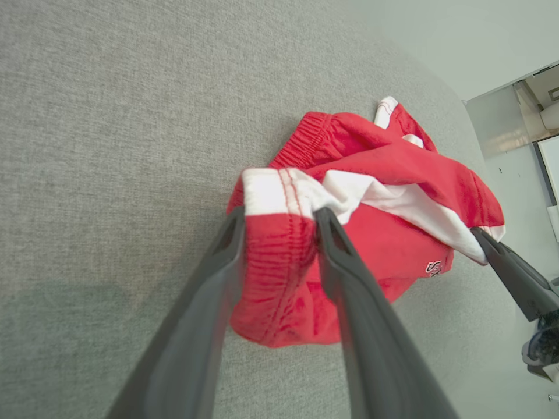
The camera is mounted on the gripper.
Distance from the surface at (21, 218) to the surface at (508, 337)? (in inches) 22.4in
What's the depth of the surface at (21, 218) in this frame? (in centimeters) 10.4cm
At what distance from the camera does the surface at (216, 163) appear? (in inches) 6.3in
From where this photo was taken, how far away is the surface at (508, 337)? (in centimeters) 41.7cm
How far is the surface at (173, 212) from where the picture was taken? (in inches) 5.5in
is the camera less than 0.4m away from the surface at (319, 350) yes
